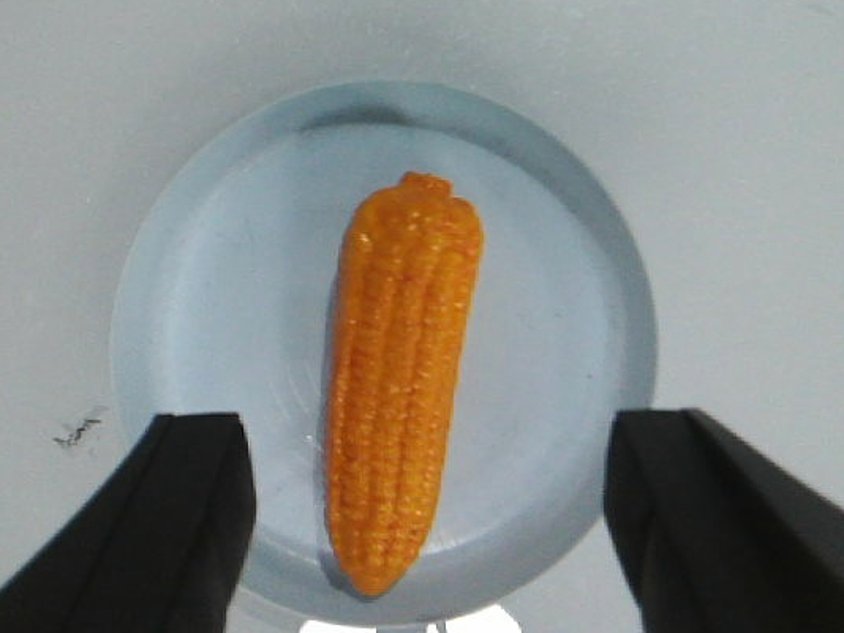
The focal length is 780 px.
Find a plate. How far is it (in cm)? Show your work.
Pixel: (223, 295)
Edges: (226, 131), (556, 559)
Apparent span = √((556 - 226)² + (559 - 131)²) = 540 px
Physical span ≈ 19.1 cm
Depth = focal length × physical span / apparent span = 780 × 19.1 / 540 = 27.6 cm
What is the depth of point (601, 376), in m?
0.28
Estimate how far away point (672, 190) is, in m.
0.28
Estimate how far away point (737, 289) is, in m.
0.28
